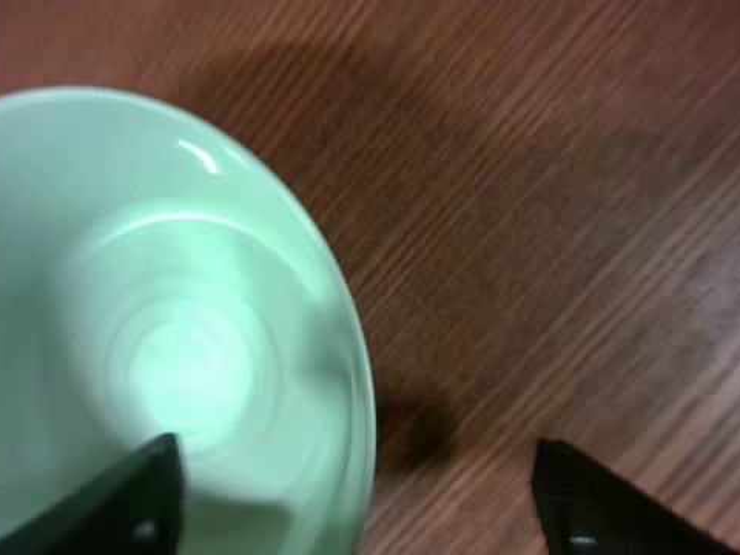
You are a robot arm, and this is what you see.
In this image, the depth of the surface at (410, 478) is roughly 13 centimeters.
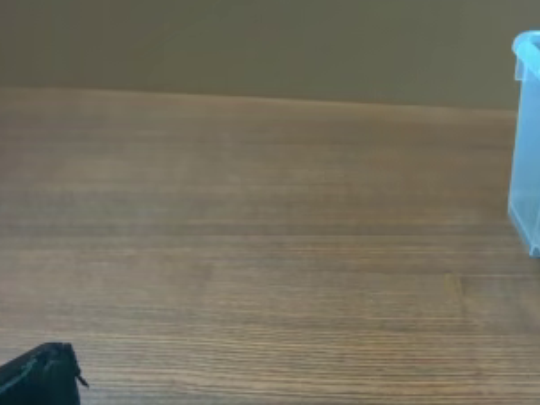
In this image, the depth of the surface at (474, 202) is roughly 45 centimeters.
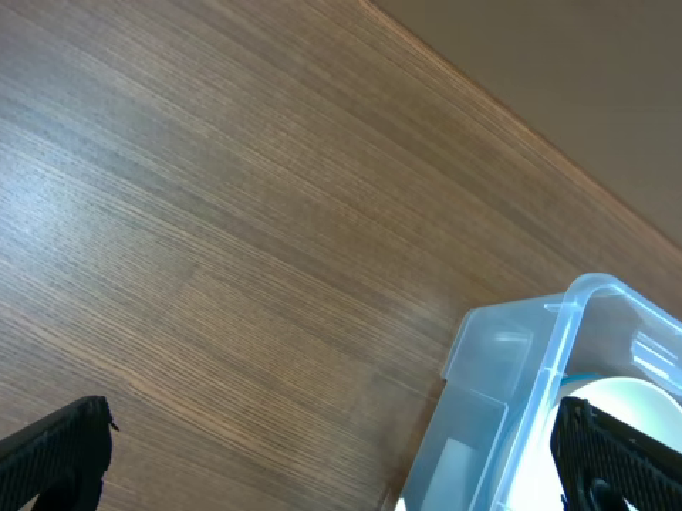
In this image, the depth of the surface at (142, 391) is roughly 32 centimeters.
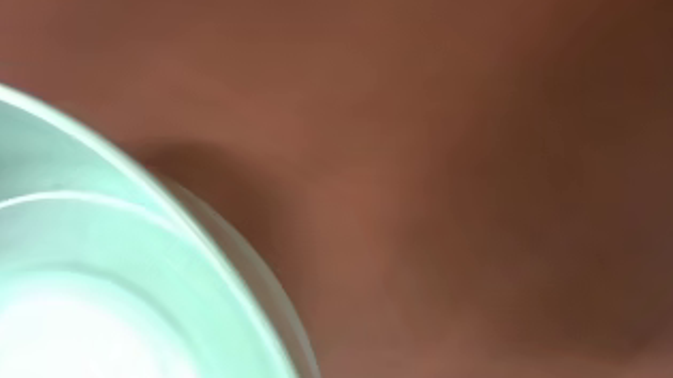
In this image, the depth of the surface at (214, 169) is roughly 29 centimeters.
